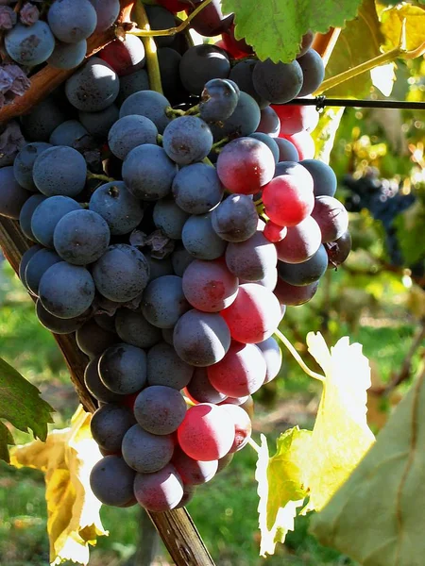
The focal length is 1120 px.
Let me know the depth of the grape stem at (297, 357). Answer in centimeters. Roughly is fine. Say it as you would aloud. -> forty centimetres
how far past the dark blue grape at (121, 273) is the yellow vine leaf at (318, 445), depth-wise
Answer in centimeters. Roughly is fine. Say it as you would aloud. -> six centimetres
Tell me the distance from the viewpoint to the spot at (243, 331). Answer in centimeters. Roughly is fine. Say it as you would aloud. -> thirty-four centimetres
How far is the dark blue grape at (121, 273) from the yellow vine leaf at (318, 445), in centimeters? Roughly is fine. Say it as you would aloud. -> eleven centimetres
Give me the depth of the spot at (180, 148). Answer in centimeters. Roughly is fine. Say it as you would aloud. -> thirty-three centimetres
